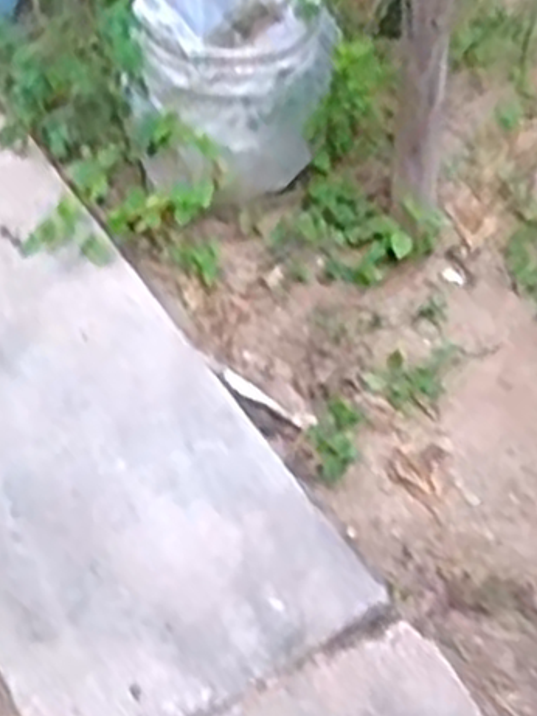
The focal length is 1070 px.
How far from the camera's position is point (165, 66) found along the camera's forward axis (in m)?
1.712

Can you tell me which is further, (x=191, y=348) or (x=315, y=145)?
(x=315, y=145)

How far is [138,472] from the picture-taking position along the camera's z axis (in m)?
1.529

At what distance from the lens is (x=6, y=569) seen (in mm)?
1420

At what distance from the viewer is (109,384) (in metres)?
1.633

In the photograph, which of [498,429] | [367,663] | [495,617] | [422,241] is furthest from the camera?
[422,241]

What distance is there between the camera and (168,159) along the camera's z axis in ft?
5.981

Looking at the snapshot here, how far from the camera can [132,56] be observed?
5.698 ft

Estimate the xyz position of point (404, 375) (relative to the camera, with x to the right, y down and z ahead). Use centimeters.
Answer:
(21.8, 2.8, 173.0)

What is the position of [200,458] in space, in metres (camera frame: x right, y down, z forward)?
(-0.098, 0.147, 1.540)

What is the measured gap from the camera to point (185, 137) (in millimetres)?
1785

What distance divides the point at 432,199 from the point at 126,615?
3.122 feet

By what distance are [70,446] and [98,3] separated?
3.519 ft

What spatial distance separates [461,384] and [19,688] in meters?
0.832

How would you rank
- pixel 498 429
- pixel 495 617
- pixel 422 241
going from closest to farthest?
pixel 495 617 → pixel 498 429 → pixel 422 241

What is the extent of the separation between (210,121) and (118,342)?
0.401 m

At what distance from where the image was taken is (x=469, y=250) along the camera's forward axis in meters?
1.875

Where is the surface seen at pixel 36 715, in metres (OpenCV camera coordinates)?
(-0.289, 0.445, 1.291)

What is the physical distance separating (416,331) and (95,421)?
1.832 feet

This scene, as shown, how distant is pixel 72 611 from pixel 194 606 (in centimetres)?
16.3

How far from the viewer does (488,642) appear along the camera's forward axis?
144.3 centimetres

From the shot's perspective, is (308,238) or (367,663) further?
(308,238)

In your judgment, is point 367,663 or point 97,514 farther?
point 97,514
